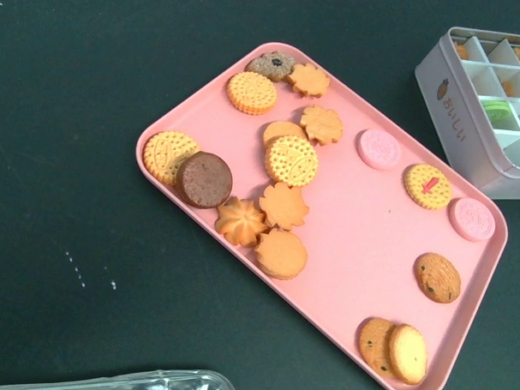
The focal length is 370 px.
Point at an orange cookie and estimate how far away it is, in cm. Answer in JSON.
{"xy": [280, 250], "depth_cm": 28.3}
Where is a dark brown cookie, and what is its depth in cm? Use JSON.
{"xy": [205, 182], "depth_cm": 28.6}
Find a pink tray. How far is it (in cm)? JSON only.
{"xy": [366, 233], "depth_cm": 32.6}
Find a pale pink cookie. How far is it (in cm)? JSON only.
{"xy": [472, 218], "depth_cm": 35.1}
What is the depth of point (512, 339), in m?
0.316
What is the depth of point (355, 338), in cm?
28.4
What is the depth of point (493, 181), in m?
0.347
